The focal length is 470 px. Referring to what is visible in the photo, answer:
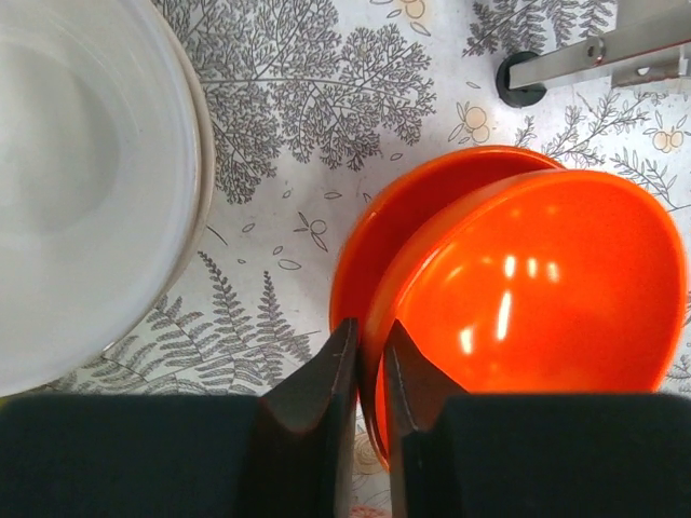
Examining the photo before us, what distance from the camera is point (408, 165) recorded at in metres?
0.206

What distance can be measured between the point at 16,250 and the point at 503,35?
0.203m

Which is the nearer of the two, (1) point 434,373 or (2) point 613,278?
(1) point 434,373

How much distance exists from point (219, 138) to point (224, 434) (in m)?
0.166

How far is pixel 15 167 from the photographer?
14.8 centimetres

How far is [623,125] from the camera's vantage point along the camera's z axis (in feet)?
0.723

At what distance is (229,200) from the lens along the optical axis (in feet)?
0.642

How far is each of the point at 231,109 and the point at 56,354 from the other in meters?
0.112

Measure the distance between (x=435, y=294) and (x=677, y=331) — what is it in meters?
0.084

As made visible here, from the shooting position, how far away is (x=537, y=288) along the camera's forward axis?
166mm

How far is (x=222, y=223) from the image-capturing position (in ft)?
0.647

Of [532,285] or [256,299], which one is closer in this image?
[532,285]

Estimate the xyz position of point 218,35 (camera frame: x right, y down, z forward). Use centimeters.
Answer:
(-4.8, -8.6, 18.1)

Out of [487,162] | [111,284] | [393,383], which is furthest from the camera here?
[487,162]

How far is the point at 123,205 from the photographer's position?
0.472 feet

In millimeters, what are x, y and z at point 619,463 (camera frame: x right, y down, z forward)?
(19, 14, 30)

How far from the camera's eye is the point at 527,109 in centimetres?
21.0

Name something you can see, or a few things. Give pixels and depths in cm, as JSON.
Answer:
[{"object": "orange-red bowl", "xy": [546, 281], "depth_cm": 16.5}]
